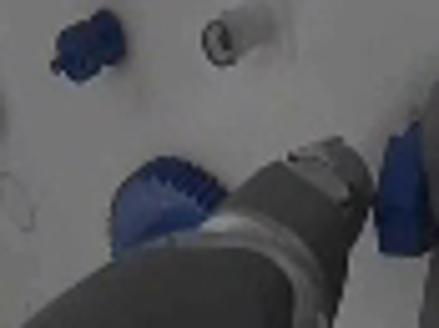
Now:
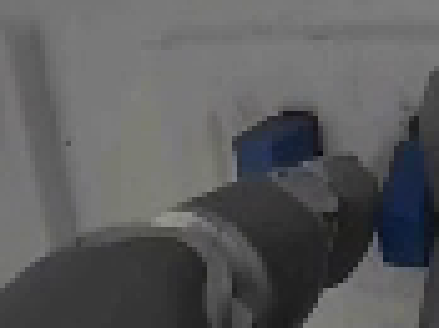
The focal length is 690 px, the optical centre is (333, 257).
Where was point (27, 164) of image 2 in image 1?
out of view
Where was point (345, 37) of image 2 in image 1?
out of view
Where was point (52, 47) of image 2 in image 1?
out of view
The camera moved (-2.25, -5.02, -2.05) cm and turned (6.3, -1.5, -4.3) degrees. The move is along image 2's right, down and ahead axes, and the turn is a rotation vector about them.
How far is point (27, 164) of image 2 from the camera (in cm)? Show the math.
Match in image 1: out of view, so can't triangulate
Depth by eye ≈ 24.0 cm
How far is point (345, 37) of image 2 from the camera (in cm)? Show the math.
Match in image 1: out of view, so can't triangulate
Depth by eye ≈ 15.2 cm
